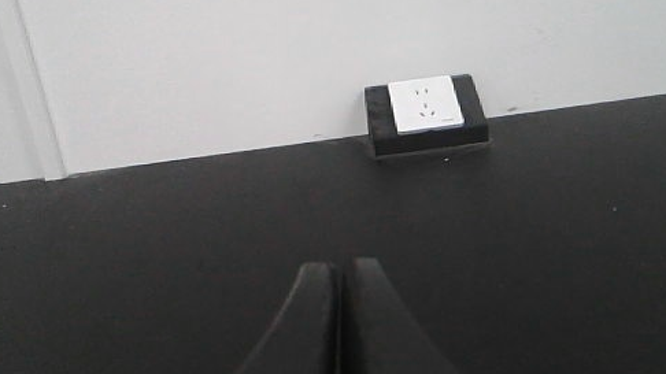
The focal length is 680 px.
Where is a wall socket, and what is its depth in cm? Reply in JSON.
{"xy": [425, 104], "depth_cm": 87.4}
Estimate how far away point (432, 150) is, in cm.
85.1
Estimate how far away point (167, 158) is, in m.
0.93
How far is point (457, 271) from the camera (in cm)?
57.4
